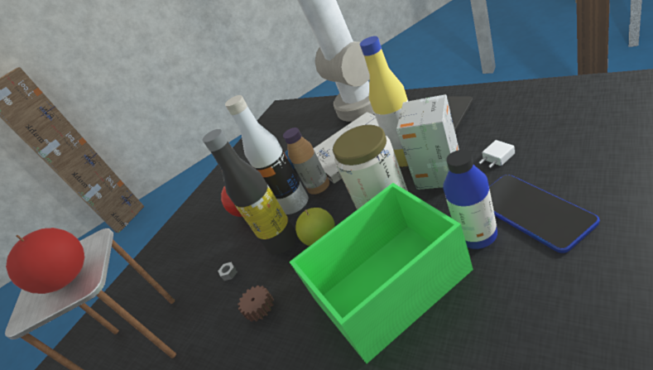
sensor-to-box located at column 427, row 139 distance: 62.9cm
the bottle located at column 469, row 199 vs the spot at pixel column 344, row 164 nearer: the bottle located at column 469, row 199
foreground pick, the spot at pixel column 350, row 305 vs the spot at pixel column 143, row 312: the spot at pixel column 350, row 305
the spot at pixel column 52, row 355 z-depth: 56.6cm
depth at the spot at pixel column 331, row 71: 88.8cm
